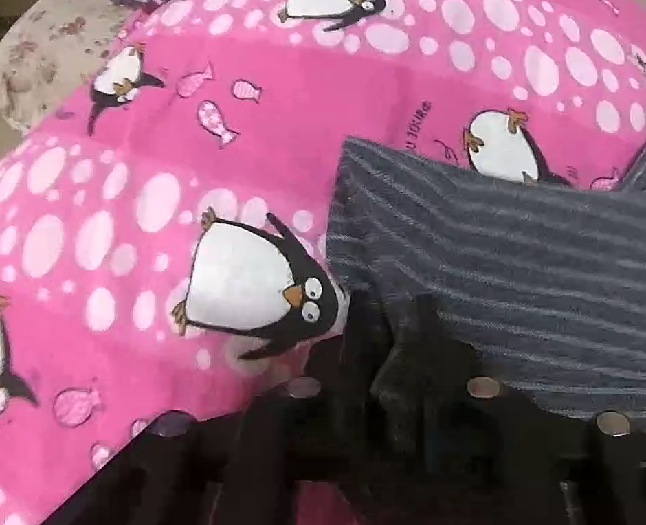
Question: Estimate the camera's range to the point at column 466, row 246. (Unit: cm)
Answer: 12.4 cm.

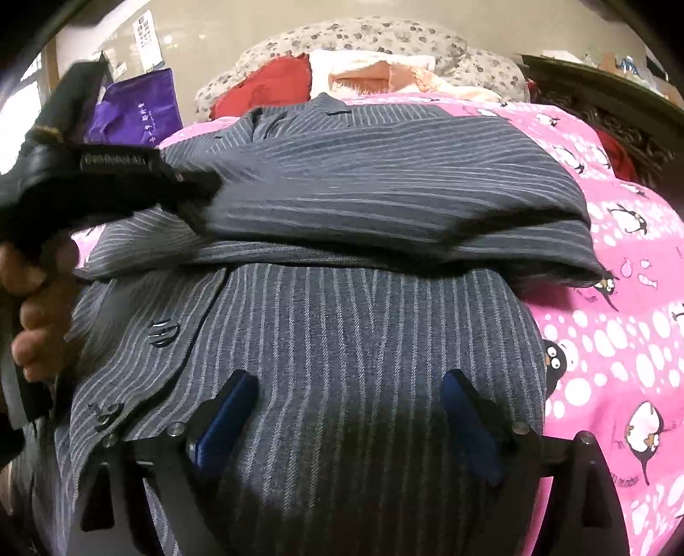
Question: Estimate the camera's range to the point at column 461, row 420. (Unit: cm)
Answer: 8.4 cm.

